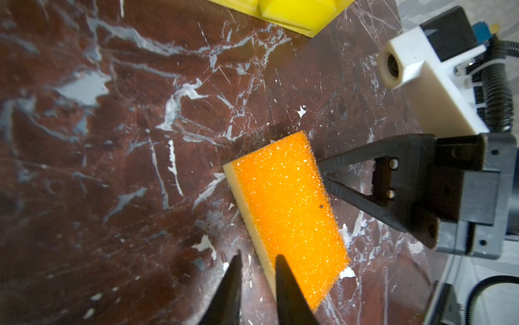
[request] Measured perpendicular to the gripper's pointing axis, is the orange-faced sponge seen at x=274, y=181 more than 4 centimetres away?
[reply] no
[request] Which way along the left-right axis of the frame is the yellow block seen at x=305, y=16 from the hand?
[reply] right
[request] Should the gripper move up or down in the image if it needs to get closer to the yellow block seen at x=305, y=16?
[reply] up
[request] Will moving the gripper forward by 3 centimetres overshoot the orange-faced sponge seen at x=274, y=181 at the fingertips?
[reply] no
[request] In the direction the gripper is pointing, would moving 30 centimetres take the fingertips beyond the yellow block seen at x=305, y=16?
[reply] yes
